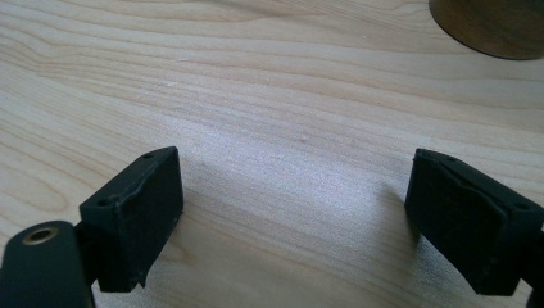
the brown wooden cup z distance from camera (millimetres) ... 123
